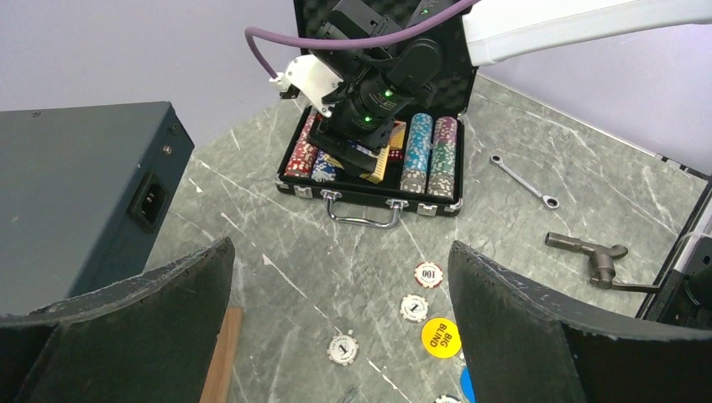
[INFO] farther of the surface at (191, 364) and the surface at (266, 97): The surface at (266, 97).
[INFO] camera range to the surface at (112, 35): 19.1 inches.
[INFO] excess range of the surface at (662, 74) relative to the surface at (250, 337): 5.2 inches.
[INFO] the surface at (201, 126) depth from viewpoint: 26.2 inches.
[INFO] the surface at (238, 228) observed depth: 22.5 inches.
